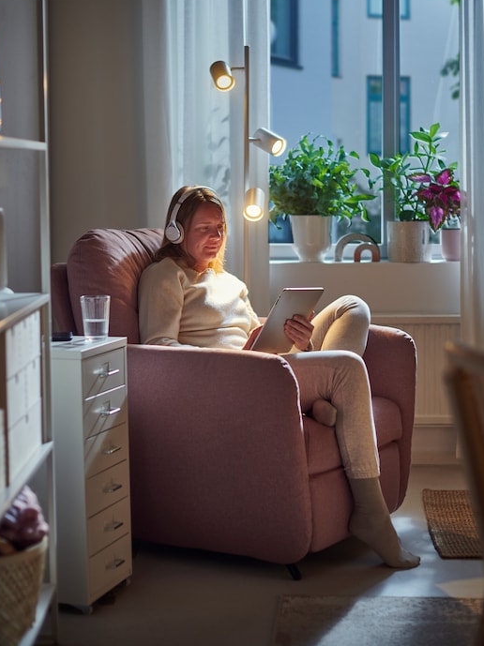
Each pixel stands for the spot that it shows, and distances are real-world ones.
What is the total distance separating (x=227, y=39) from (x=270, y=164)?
1.96ft

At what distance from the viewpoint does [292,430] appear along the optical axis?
2.64 meters

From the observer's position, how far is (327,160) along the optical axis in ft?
13.6

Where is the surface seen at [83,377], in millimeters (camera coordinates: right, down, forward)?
(-394, 136, 2452)

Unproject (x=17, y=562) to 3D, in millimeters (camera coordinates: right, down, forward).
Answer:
(-458, 488, 1999)

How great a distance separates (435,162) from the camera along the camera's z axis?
4.35 metres

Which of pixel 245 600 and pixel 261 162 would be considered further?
pixel 261 162

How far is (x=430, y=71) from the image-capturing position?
4357mm

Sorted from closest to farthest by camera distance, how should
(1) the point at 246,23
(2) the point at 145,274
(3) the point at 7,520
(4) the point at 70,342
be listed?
(3) the point at 7,520
(4) the point at 70,342
(2) the point at 145,274
(1) the point at 246,23

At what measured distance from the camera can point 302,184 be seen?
160 inches

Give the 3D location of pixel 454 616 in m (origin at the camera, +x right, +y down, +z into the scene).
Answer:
(0.53, 0.73, 2.44)

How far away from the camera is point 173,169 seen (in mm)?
3919

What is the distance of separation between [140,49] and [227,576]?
7.32 feet

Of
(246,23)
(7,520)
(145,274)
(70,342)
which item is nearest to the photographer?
(7,520)

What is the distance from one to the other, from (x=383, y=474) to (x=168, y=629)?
3.05 feet

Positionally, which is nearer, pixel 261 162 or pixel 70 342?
pixel 70 342

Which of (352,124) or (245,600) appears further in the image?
(352,124)

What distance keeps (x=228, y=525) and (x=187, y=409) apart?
1.14 ft

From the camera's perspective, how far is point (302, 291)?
9.65ft

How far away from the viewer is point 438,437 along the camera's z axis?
162 inches

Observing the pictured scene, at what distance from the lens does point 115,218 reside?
4.04 m

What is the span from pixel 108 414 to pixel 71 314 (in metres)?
0.51

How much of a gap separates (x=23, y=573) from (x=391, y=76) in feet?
9.67
